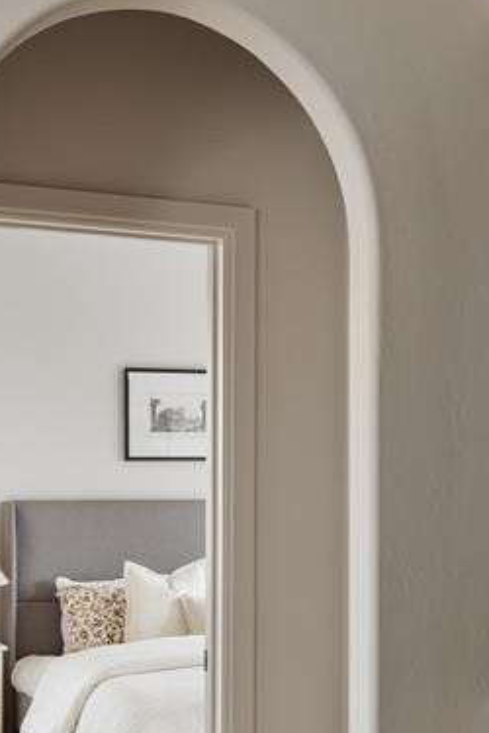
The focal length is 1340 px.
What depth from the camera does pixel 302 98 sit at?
286 cm

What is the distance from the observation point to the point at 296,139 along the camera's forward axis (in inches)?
143

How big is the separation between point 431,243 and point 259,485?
3.06ft

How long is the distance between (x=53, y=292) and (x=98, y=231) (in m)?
3.82

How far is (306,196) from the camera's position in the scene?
361cm

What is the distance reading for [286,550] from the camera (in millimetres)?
3519

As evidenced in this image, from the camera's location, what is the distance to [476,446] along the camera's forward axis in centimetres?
286

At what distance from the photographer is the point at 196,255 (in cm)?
753

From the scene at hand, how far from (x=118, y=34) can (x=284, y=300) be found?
776 millimetres

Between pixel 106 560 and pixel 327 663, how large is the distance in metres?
3.61

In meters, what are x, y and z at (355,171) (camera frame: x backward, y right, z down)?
(-2.81, 0.23, -0.40)

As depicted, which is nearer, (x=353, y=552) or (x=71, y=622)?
(x=353, y=552)

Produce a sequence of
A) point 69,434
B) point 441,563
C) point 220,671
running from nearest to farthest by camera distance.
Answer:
point 441,563 < point 220,671 < point 69,434

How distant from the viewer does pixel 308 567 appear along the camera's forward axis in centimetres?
354

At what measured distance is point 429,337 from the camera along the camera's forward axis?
283cm

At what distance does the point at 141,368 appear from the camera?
24.1 feet

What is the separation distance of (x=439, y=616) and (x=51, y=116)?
1.54m

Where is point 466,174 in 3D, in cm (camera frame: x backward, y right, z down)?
(-290, 48, -41)

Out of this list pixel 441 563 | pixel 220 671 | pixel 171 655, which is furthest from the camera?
pixel 171 655

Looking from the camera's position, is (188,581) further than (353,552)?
Yes

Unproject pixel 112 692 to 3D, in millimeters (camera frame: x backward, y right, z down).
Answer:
(-5311, -529, 1304)

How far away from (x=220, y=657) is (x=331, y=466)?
590 millimetres
